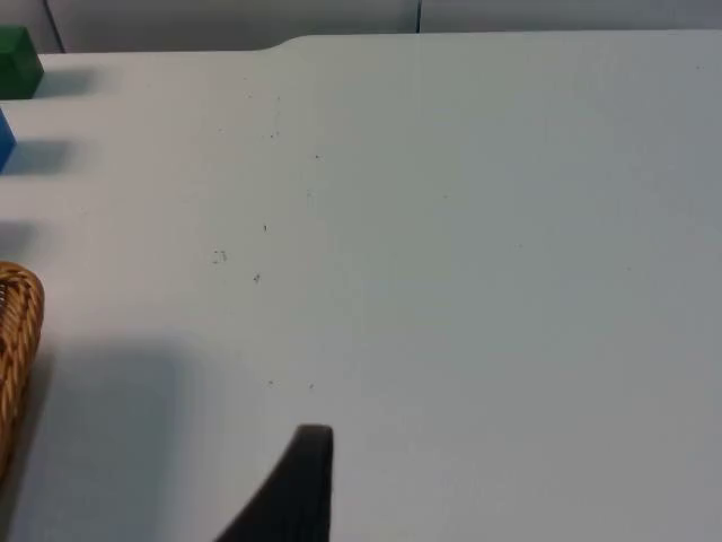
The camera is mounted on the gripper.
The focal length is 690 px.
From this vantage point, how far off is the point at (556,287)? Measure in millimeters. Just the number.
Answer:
508
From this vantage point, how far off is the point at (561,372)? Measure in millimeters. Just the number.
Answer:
458
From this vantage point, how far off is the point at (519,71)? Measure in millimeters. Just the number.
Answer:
700
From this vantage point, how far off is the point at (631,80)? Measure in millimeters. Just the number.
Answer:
685
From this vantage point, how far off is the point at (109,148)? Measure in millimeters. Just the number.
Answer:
624
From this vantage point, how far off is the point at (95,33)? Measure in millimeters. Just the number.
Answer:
782
